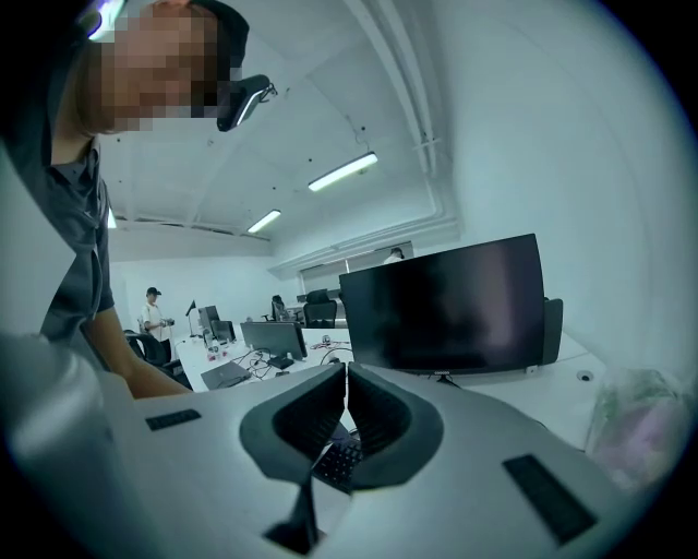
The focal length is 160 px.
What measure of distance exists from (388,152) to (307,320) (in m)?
3.049

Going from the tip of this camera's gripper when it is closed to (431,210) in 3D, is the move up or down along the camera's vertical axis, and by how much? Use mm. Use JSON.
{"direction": "up", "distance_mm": 1340}

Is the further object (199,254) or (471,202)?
(199,254)

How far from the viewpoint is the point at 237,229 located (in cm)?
383.8

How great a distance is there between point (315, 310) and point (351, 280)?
4.996 feet

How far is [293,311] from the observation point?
12.497 feet

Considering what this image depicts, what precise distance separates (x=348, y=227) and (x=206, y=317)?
3.142m

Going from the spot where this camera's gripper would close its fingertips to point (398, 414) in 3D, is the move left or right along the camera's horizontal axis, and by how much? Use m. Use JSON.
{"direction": "right", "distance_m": 0.029}

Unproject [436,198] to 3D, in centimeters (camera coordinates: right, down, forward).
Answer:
(155.9, -147.1, 258.9)

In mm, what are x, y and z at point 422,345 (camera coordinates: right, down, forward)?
(218, 196, 454)

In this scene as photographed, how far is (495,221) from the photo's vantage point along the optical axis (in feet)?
4.094

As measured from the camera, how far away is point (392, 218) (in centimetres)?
308.1

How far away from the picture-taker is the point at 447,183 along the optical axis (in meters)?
2.580

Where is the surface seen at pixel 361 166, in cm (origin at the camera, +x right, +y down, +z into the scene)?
(17.3, -166.5, 214.0)

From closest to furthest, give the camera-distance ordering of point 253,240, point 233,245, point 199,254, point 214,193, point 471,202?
point 471,202 < point 214,193 < point 199,254 < point 233,245 < point 253,240

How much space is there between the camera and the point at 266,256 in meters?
4.555

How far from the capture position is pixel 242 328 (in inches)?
50.69

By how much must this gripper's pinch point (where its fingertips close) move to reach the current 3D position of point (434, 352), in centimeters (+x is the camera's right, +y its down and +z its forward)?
(25.8, 16.0, 33.0)

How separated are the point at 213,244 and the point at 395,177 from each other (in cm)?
453.1

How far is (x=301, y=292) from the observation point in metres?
4.731

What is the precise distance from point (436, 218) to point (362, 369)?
132.79 inches

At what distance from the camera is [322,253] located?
3976 mm

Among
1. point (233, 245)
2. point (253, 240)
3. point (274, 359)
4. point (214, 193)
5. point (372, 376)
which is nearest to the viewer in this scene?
point (372, 376)

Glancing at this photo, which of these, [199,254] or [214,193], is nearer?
[214,193]

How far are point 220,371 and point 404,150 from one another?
146.98 inches

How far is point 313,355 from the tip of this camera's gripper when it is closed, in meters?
1.013

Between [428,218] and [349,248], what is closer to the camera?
[428,218]
